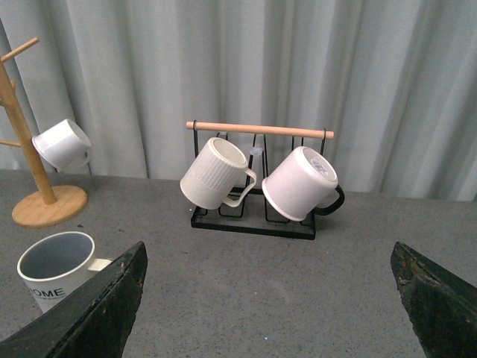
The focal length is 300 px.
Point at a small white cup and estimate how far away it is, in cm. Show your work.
Location: (63, 145)
Opposite edges: (44, 158), (85, 135)
Size in the image = sqrt((85 - 44)^2 + (158 - 135)^2) = 47 px
Physical size: about 8.0 cm
Distance = focal length * physical size / size in the image = 300 * 8.0 / 47 = 51.1 cm
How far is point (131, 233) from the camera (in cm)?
53.5
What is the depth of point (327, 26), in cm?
51.2
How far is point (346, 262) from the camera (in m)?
0.479
